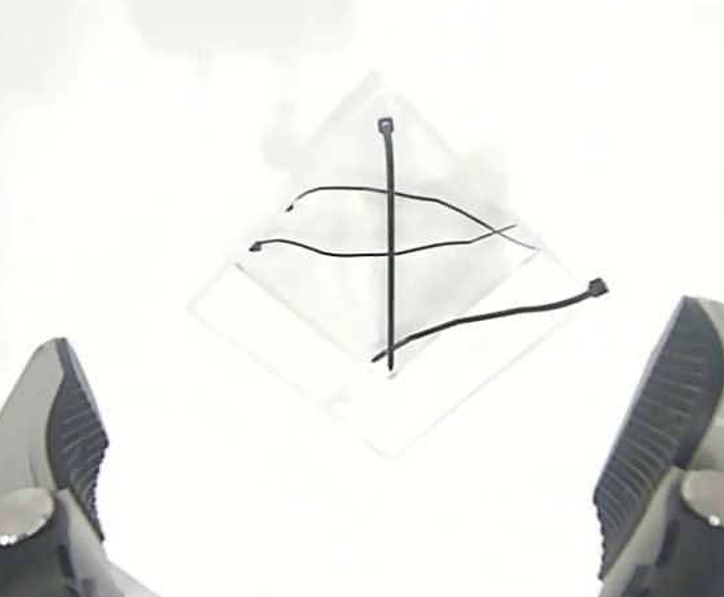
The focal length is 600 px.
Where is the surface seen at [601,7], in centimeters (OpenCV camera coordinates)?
(7.5, -9.1, 18.4)

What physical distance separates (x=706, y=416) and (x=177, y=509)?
0.255 metres

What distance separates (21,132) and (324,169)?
0.104 meters

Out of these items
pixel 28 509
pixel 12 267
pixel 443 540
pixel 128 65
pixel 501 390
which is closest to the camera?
pixel 28 509

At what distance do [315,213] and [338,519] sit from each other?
156 millimetres

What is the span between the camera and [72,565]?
3.10 inches

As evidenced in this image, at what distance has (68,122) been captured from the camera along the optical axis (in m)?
0.199

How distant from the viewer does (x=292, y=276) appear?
0.226m

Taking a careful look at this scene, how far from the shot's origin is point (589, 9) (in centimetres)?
18.4

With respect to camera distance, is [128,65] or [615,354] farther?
[615,354]

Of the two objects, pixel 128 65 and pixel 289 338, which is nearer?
pixel 128 65

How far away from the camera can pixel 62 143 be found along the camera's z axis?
0.663 ft

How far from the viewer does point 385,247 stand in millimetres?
221

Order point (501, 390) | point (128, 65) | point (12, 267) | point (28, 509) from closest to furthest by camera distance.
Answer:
1. point (28, 509)
2. point (128, 65)
3. point (12, 267)
4. point (501, 390)

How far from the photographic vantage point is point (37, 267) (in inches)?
8.80

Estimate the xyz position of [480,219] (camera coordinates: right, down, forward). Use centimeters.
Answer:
(4.3, -2.9, 21.6)

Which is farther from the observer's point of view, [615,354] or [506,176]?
[615,354]

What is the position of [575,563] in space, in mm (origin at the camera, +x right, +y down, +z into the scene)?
(110, 136, 302)

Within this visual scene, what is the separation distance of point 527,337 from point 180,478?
0.170 meters

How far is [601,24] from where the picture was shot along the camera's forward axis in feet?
0.610

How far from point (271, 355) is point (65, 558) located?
0.540 feet

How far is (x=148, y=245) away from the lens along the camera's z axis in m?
0.220

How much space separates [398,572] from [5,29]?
0.288 meters
